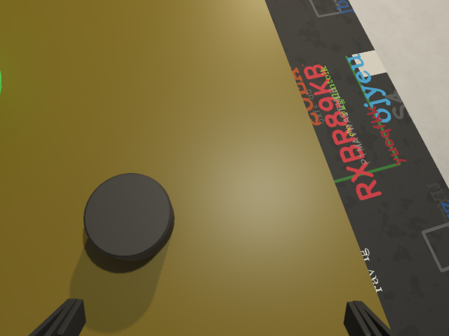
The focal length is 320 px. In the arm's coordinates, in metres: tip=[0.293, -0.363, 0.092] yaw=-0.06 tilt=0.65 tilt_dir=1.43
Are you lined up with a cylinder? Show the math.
Cylinder: pixel (129, 217)
Going straight down, the gripper lands at: (209, 300)
Error right in the image ≈ -0.041 m
Error up in the image ≈ 0.040 m
Image right, in the arm's axes = (cos(yaw), sin(yaw)) = (cos(-0.06), sin(-0.06)) = (0.998, -0.060)
Image up, in the arm's axes = (-sin(yaw), cos(yaw)) = (0.060, 0.998)
Move = error right × image right + error up × image up = -0.041 × (0.998, -0.060) + 0.040 × (0.060, 0.998) = (-0.039, 0.042) m
Goal = tip + move = (0.293, -0.363) + (-0.039, 0.042) = (0.254, -0.321) m
Length of the move = √((-0.039)² + 0.042²) = 0.057 m
Lined up (within 0.02 m)? 0.057 ≥ 0.02, so no
